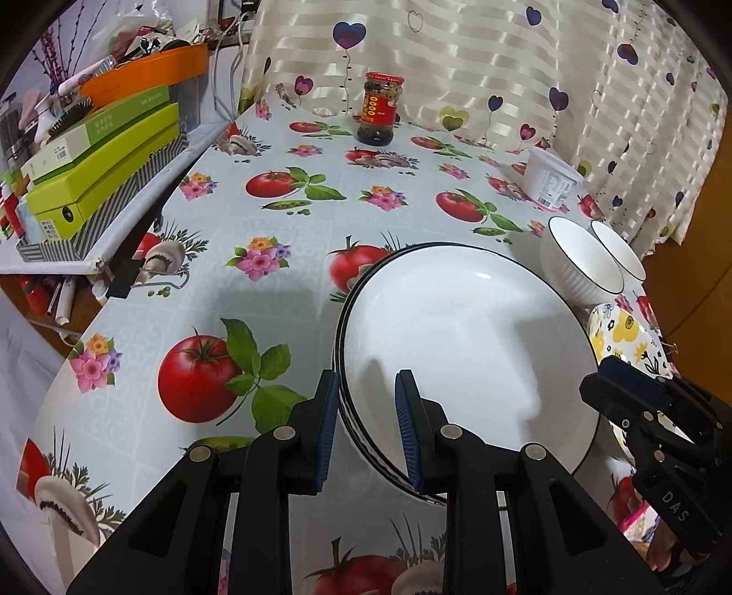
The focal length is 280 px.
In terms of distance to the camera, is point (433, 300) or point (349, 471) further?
point (433, 300)

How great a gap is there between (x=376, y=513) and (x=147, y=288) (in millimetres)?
262

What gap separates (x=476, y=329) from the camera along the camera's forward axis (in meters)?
0.19

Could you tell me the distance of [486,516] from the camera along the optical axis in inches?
1.75

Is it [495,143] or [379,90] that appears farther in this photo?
[495,143]

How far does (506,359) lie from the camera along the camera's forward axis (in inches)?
7.13

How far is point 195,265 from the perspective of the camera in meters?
0.23

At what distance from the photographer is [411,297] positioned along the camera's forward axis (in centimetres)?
18.3

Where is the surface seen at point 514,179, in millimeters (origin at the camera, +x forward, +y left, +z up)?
(475, -308, 261)

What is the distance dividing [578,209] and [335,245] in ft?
1.77

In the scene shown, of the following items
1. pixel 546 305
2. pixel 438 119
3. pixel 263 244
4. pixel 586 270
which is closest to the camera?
pixel 546 305

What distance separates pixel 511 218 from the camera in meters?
0.36

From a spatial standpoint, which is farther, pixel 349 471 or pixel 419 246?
pixel 419 246

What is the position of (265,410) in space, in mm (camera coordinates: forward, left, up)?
(166, 64, -67)

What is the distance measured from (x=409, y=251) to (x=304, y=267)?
0.335ft

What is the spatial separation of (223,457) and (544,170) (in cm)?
54.1

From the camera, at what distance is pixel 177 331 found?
187mm

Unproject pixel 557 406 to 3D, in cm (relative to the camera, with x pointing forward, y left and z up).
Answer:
(15.1, -13.3, -6.9)

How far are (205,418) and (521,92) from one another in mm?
805

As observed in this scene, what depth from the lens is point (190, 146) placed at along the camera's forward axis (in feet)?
1.34

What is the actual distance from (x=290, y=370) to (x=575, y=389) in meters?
0.20

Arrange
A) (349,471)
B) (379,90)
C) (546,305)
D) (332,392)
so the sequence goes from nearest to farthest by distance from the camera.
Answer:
(332,392) → (349,471) → (546,305) → (379,90)

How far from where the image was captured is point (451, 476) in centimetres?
6.3
